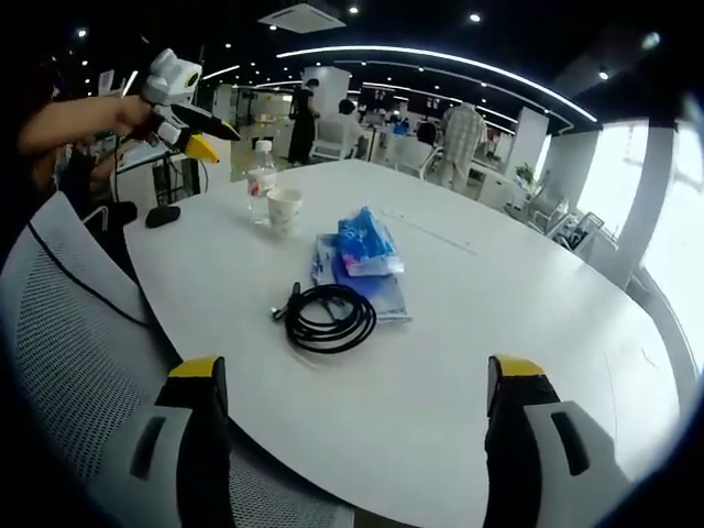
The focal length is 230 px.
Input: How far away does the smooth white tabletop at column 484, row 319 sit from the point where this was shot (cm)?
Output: roughly 33.9 centimeters
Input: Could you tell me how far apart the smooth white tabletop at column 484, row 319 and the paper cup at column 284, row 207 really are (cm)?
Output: roughly 40.1 centimeters
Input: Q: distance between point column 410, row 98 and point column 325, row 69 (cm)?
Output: roughly 343.4 centimeters
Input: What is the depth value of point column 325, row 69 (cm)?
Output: roughly 439.8 centimeters
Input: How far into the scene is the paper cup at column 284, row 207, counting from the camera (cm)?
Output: roughly 39.6 centimeters
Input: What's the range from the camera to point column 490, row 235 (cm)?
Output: roughly 66.3 centimeters
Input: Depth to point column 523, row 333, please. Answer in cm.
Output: roughly 31.9 centimeters
